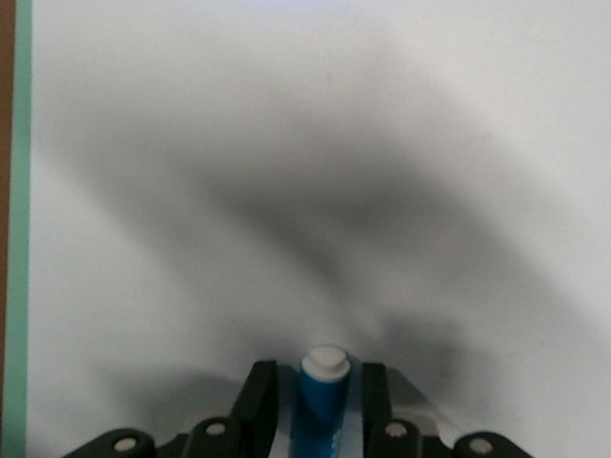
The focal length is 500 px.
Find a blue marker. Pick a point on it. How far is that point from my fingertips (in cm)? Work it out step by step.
Where the fingertips would meet: at (322, 395), depth ≈ 16.4 cm
Blue marker: at (324, 369), depth ≈ 15.1 cm
Forward = object depth − fingertip depth = 15.1 − 16.4 = -1.3 cm
Right of the fingertips ≈ 0.1 cm
Down from the fingertips ≈ -1.3 cm
Total distance = √(forward² + right² + down²) = √((-1.3)² + 0.1² + (-1.3)²) = 1.8 cm
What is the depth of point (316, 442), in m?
0.153
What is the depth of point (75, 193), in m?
0.151
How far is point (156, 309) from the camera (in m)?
0.159
